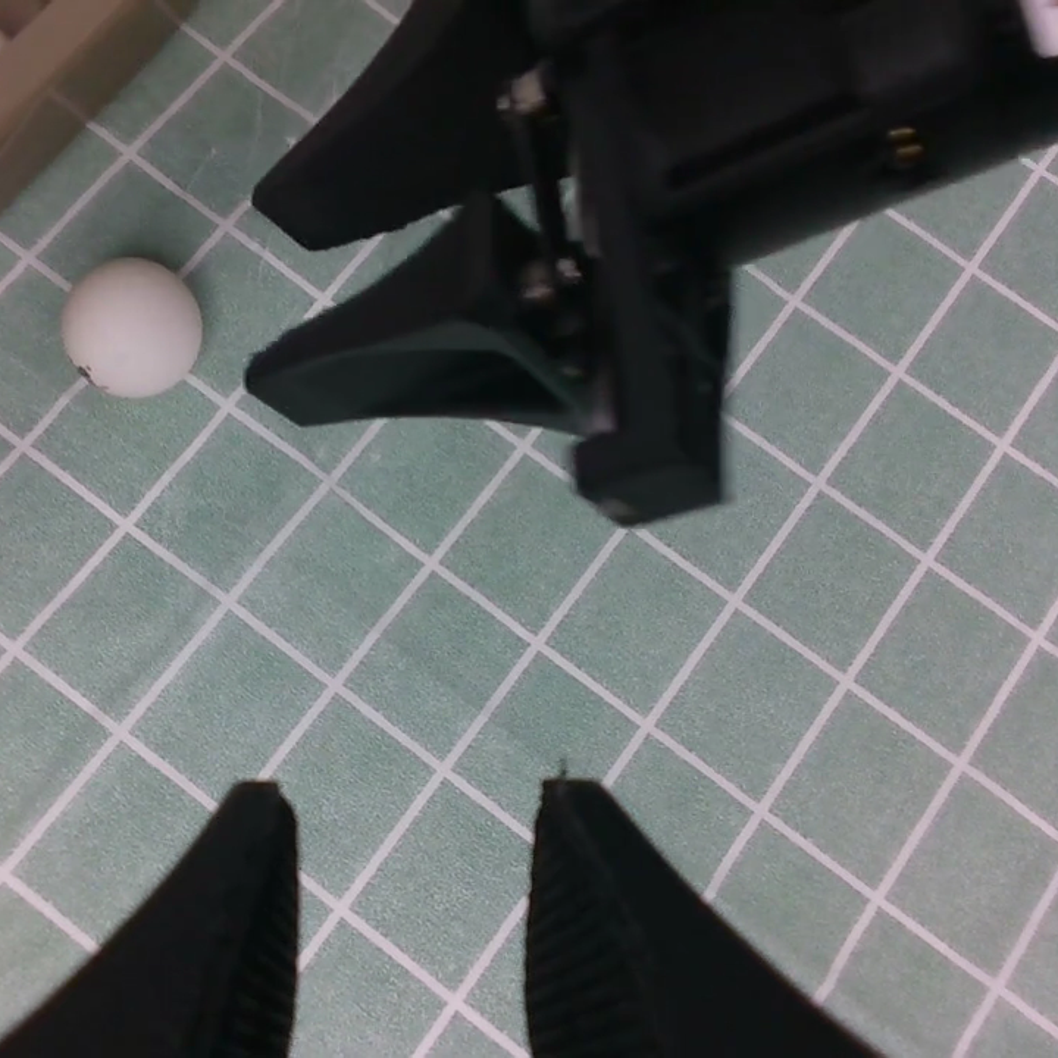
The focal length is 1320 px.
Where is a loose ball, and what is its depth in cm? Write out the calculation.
Position in the image: (131, 325)
Edges: (83, 276), (184, 377)
Size in the image = √((184 - 83)² + (377 - 276)²) = 143 px
Real size ≈ 3.9 cm
Distance = focal length · real size / size in the image = 1320 · 3.9 / 143 = 36.0 cm
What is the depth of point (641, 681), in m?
0.382
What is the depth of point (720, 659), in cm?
38.6
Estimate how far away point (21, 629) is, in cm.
36.8
